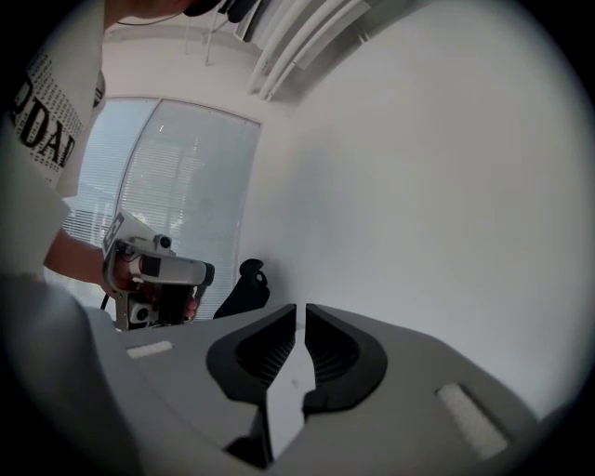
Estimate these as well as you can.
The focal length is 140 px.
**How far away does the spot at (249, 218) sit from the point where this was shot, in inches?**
Roughly 47 inches from the viewpoint.

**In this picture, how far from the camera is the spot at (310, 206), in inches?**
About 32 inches from the camera.

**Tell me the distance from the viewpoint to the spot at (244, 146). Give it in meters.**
About 1.14 meters from the camera.

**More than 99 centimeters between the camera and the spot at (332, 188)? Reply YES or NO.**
NO.

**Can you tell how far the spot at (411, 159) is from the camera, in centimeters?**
About 34 centimeters.

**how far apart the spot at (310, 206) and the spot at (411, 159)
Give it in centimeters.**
56 centimeters

